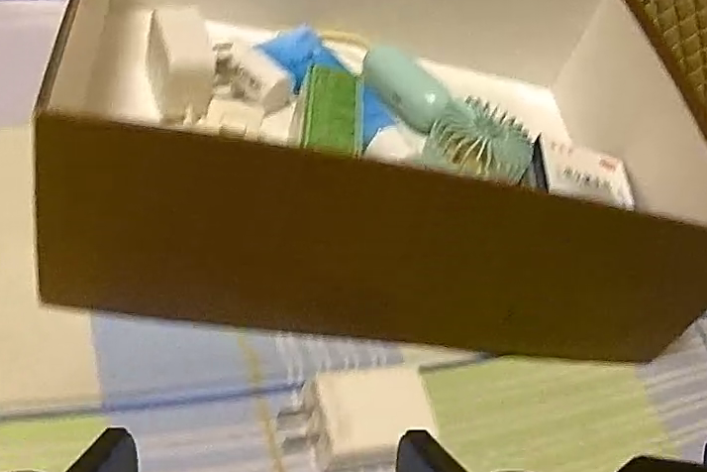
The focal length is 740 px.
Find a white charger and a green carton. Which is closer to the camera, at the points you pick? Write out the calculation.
White charger: at (371, 409), depth ≈ 31.0 cm
Green carton: at (332, 110), depth ≈ 36.9 cm
Depths: 31.0 < 36.9
Closer: white charger
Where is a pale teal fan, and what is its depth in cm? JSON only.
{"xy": [470, 129], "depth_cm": 42.7}
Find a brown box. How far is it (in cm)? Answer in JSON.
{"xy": [385, 269], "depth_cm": 31.1}
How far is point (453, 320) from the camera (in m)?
0.347
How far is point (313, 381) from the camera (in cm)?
31.5
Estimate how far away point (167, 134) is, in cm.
24.8
